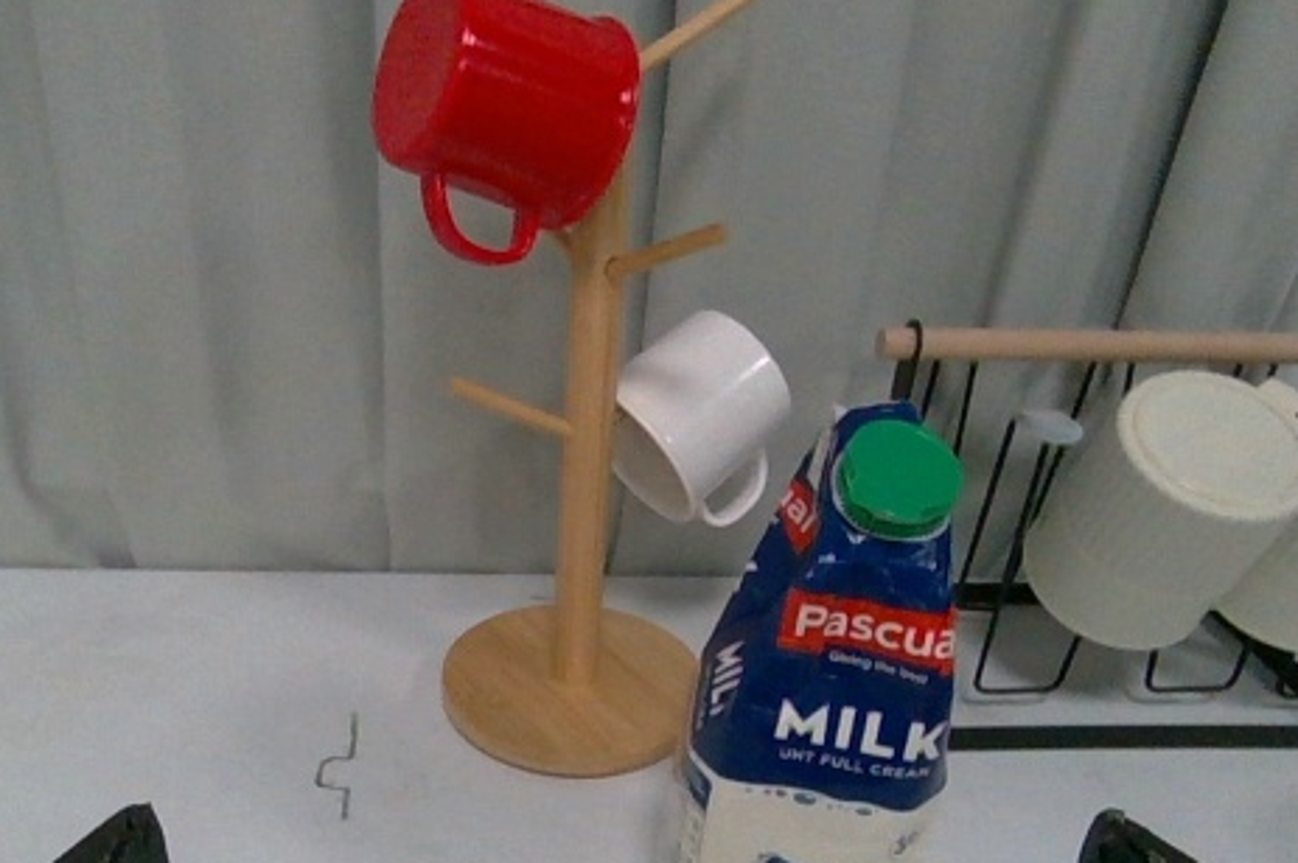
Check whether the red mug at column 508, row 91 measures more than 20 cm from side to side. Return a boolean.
False
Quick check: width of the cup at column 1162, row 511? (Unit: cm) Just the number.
7.5
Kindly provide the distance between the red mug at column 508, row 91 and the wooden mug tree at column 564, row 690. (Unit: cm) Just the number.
27.1
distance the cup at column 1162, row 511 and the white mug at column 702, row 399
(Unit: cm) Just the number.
18.1
